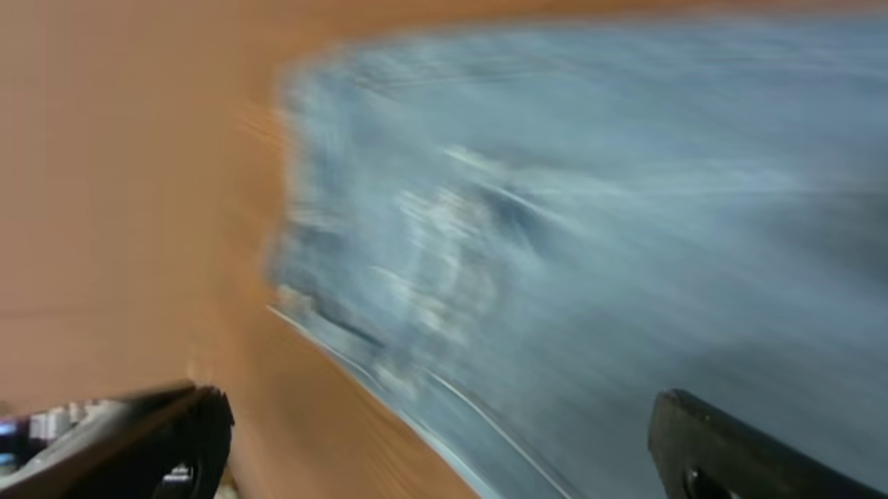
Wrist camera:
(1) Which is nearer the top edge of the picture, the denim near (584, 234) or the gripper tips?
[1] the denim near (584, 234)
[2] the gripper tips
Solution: [1] the denim near (584, 234)
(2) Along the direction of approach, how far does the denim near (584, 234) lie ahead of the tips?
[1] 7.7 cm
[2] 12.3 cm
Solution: [2] 12.3 cm
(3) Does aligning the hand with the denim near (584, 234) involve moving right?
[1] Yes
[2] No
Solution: [1] Yes
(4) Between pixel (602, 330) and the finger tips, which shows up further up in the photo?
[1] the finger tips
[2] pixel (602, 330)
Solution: [2] pixel (602, 330)
